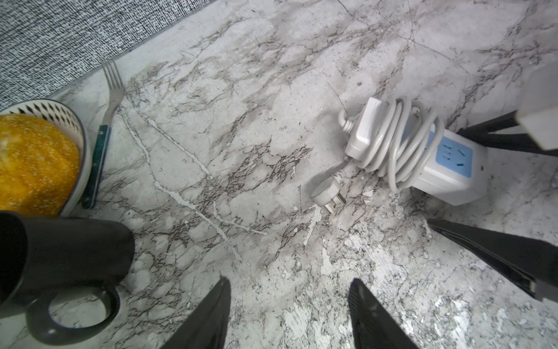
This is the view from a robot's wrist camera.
Question: How far away from the fingertips is the mug?
[a] 204mm
[b] 431mm
[c] 911mm
[d] 1926mm
Answer: [a]

